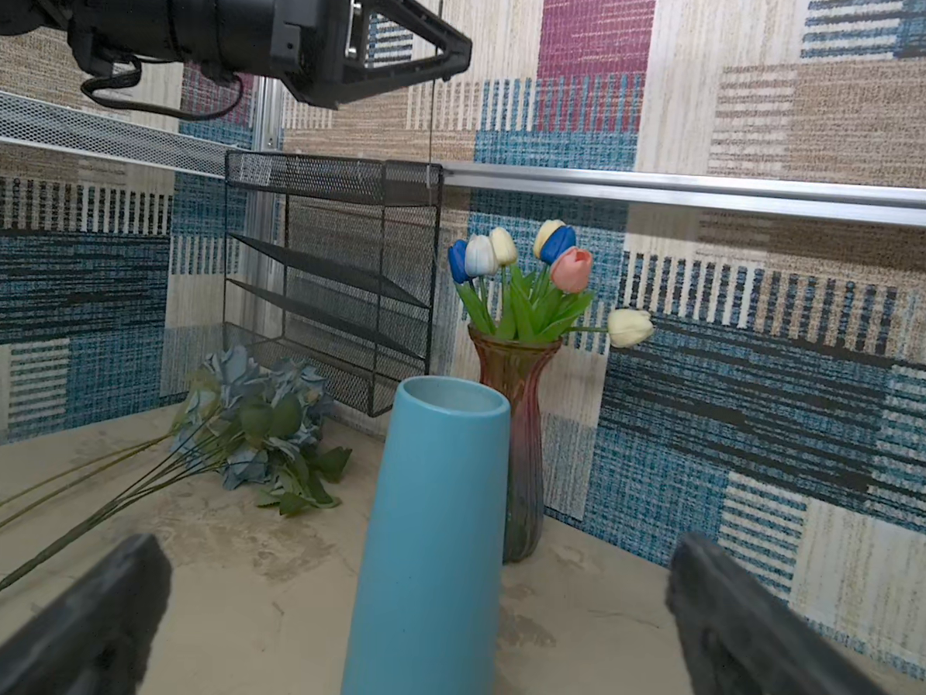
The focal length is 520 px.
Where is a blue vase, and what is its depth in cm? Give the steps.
Location: (422, 641)
Edge pixels: (363, 557), (500, 567)
Span in pixels = √((500 − 363)² + (567 − 557)²) = 137 px
True span ≈ 8.3 cm
Depth = focal length × true span / span in pixels = 520 × 8.3 / 137 = 31.5 cm
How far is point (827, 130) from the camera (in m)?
0.506
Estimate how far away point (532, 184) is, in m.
0.636
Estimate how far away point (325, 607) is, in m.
0.445
